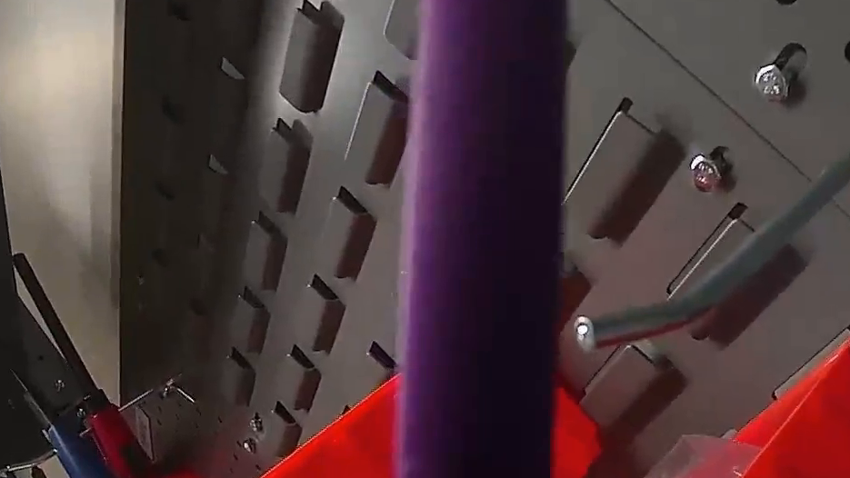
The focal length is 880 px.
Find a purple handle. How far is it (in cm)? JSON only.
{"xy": [489, 91], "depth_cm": 7.3}
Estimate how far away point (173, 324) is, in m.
0.668
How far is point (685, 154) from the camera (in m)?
0.280
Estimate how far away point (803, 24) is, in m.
0.233
